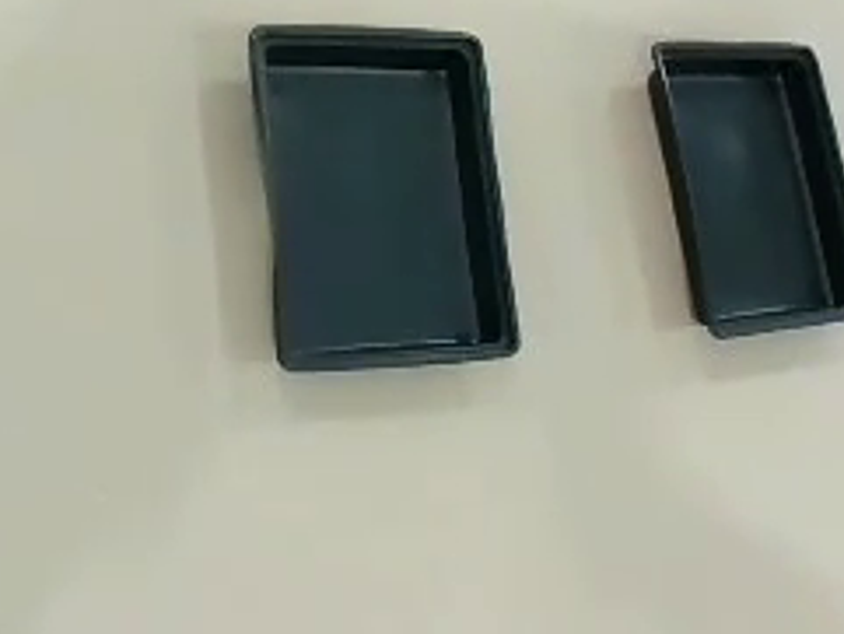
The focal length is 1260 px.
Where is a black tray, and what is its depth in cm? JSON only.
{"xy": [390, 271], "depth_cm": 70.3}
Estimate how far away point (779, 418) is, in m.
0.79
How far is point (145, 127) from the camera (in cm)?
66.5
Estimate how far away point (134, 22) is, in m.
0.67
